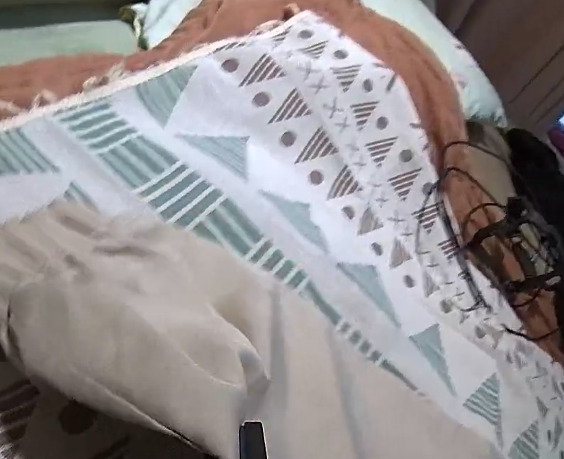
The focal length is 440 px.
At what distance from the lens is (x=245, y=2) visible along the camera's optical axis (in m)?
0.46

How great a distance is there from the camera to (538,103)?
1.10 metres

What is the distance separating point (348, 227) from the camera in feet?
1.30

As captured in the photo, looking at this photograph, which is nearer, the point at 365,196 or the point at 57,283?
the point at 57,283

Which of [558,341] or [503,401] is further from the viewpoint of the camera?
[558,341]

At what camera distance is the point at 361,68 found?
437mm

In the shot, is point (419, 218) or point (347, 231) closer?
point (347, 231)

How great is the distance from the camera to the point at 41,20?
1.274 feet

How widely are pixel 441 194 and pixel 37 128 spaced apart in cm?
40.4

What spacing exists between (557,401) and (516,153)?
56.5 cm

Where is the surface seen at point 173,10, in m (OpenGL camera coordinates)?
(-0.123, 0.281, -0.488)

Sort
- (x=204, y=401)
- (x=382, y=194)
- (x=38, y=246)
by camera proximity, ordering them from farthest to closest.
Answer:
1. (x=382, y=194)
2. (x=38, y=246)
3. (x=204, y=401)

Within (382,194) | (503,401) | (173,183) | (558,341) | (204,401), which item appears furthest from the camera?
(558,341)

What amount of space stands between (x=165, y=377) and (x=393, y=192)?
384 mm

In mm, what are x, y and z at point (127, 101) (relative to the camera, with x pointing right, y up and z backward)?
(-113, 102, -310)

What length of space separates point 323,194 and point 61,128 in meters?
0.23

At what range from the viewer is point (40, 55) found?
34.6cm

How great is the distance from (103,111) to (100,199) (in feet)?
0.29

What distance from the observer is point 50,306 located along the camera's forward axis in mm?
116

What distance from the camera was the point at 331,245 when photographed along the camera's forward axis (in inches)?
13.47

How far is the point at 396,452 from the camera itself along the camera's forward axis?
229mm

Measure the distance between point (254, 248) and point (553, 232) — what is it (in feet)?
1.34

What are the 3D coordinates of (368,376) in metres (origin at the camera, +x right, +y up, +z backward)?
(0.057, -0.091, -0.263)
